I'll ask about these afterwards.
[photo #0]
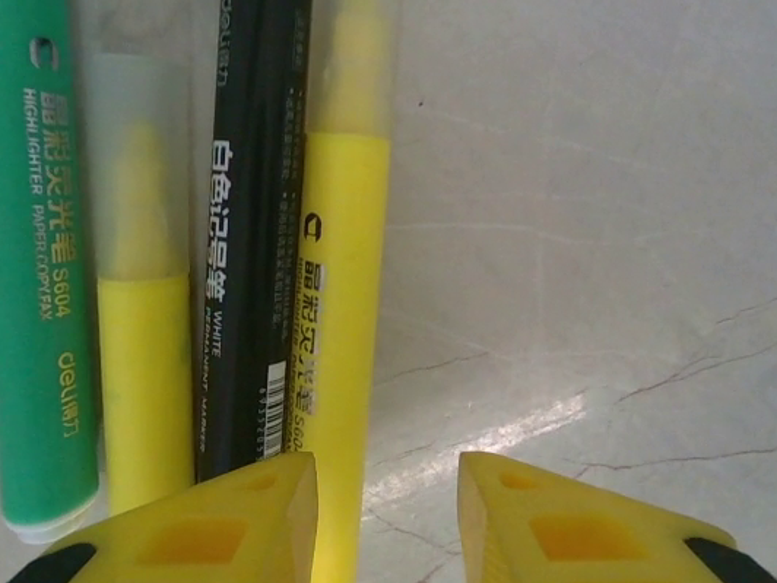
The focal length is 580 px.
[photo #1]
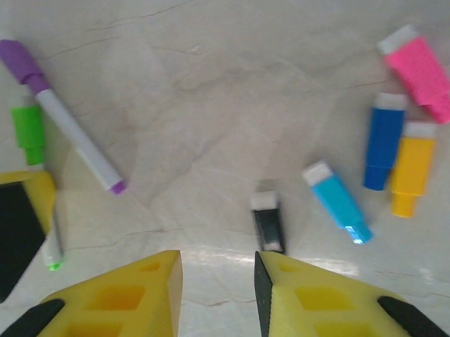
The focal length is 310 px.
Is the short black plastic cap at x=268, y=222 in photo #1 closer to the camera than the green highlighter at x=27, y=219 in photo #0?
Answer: Nope
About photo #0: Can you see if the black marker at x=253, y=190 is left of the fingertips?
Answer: Yep
